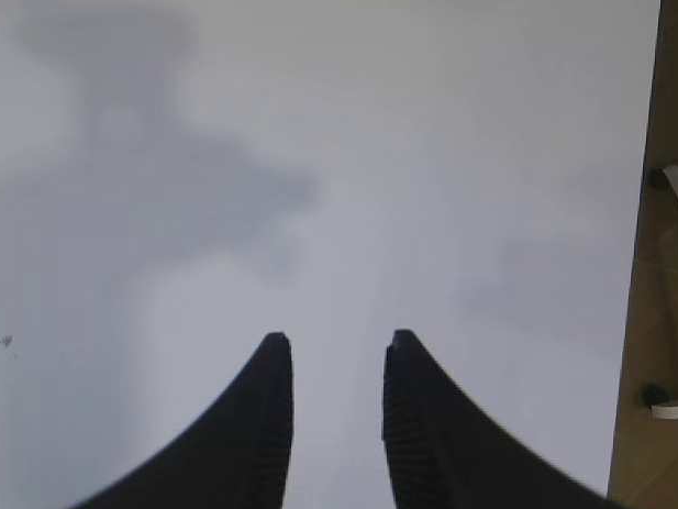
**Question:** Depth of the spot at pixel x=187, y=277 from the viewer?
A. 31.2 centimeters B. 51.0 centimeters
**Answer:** A

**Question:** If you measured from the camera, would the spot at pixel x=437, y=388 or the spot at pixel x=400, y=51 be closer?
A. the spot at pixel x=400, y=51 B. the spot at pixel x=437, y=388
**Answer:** B

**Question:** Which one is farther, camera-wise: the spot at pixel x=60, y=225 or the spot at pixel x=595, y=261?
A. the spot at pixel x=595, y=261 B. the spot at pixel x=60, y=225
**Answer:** A

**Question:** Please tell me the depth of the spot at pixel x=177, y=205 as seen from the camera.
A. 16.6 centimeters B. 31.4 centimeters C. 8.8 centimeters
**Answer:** B

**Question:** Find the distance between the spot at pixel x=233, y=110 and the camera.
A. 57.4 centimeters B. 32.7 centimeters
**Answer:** B

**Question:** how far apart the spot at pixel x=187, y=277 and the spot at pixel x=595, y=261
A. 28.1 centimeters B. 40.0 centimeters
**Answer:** A

